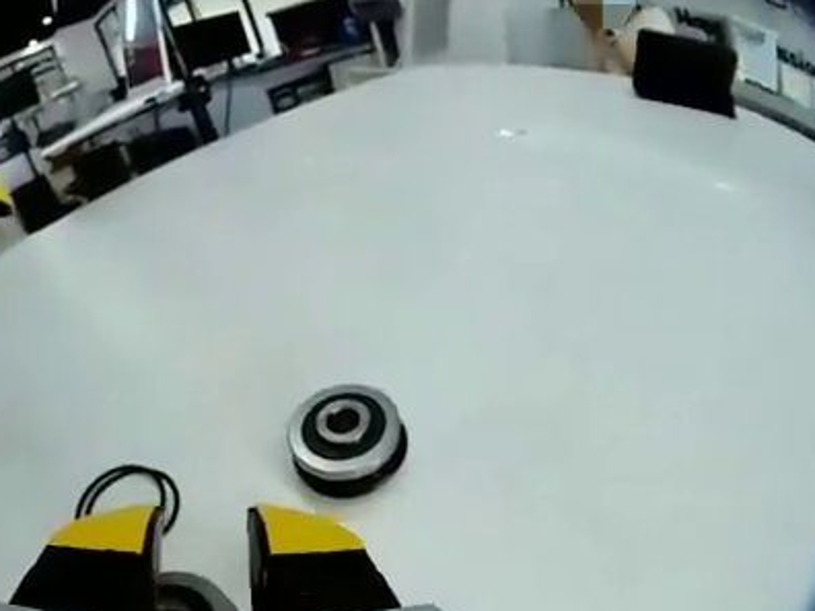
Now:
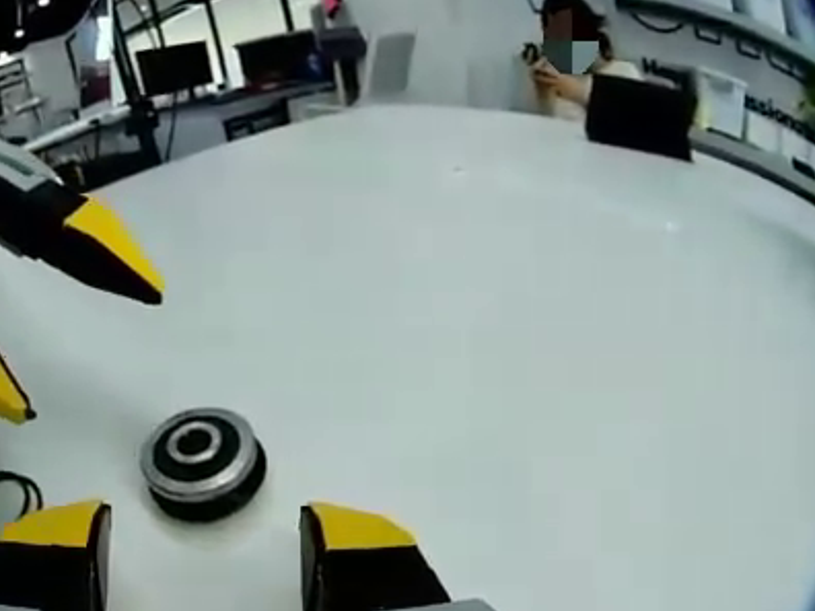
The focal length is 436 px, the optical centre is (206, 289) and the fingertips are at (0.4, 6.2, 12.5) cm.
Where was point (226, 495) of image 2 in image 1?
[372, 473]
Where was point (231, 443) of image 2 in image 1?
[379, 422]
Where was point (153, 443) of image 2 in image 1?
[300, 421]
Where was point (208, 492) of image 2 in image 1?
[357, 470]
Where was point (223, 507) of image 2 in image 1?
[367, 484]
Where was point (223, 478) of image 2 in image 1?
[371, 456]
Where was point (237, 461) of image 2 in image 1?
[384, 440]
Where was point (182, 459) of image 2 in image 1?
[331, 438]
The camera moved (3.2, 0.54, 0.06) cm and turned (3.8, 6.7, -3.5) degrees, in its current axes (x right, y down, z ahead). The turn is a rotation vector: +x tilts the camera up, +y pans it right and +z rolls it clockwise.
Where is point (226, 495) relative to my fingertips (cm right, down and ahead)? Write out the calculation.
Match in image 1: (372, 473)
Lens distortion: too large to triangulate
Depth ~ 13.2 cm
Right of the camera ~ 0.7 cm
Down from the camera ~ 6.8 cm
Offset = (right, down, depth) - fingertips = (0.7, 6.8, 13.2) - (0.4, 6.2, 12.5) = (0.3, 0.6, 0.7) cm
Between the fingers? maybe
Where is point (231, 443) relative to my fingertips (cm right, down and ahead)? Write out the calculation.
Match in image 1: (379, 422)
Lens distortion: too large to triangulate
Depth ~ 14.5 cm
Right of the camera ~ 0.9 cm
Down from the camera ~ 5.4 cm
Offset = (right, down, depth) - fingertips = (0.9, 5.4, 14.5) - (0.4, 6.2, 12.5) = (0.5, -0.8, 2.0) cm
Between the fingers? no
